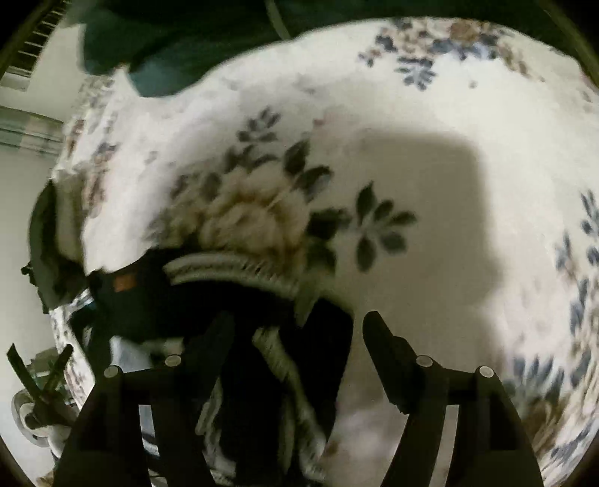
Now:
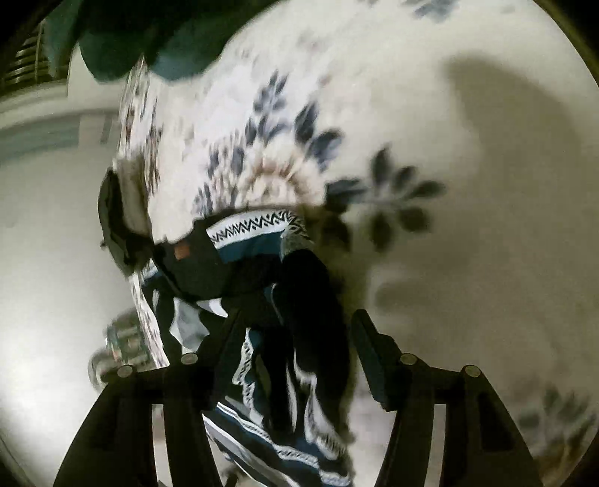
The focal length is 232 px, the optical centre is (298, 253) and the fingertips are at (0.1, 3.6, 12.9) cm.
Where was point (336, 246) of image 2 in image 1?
[319, 270]
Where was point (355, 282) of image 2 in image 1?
[339, 300]
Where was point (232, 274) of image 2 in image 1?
[196, 311]
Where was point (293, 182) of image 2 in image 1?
[274, 211]
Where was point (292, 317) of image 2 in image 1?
[277, 333]
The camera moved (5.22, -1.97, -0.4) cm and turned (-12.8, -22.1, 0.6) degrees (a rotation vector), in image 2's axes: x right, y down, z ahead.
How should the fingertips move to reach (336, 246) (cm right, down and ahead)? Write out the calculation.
Same point in image 1: (319, 270)
Lens distortion: small
Without the rotation = (319, 270) rotated by (12.8, 22.1, -0.6) degrees = (419, 215)
Shift in x = 419 - 336 = 83 px
Pixels from centre = 419 - 298 = 121 px
Depth = (focal length × move right - pixels from centre × move ahead) / shift = (232 × 5.22 - 121 × (-0.4)) / 83 = (1211.04 - (-48.4)) / 83 = 1259.44 / 83 = 15.2 cm
Right of the camera = (x - centre x) × depth / focal length = (336 - 298) × 15.2 / 232 = 2.5 cm
Down from the camera = (y - centre y) × depth / focal length = (246 - 253) × 15.2 / 232 = -0.5 cm
From the fingertips = (right, down, depth) - fingertips = (2.5, -0.5, 15.2) - (0.1, 3.6, 12.9) = (2.4, -4.1, 2.3) cm
Between the fingers? no
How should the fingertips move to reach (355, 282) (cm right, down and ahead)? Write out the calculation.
Same point in image 1: (339, 300)
Lens distortion: small
Without the rotation = (339, 300) rotated by (12.8, 22.1, -0.6) degrees = (442, 249)
Shift in x = 442 - 355 = 87 px
Pixels from centre = 442 - 298 = 144 px
Depth = (focal length × move right - pixels from centre × move ahead) / shift = (232 × 5.22 - 144 × (-0.4)) / 87 = (1211.04 - (-57.6)) / 87 = 1268.64 / 87 = 14.6 cm
Right of the camera = (x - centre x) × depth / focal length = (355 - 298) × 14.6 / 232 = 3.6 cm
Down from the camera = (y - centre y) × depth / focal length = (282 - 253) × 14.6 / 232 = 1.8 cm
From the fingertips = (right, down, depth) - fingertips = (3.6, 1.8, 14.6) - (0.1, 3.6, 12.9) = (3.5, -1.8, 1.7) cm
Between the fingers? no
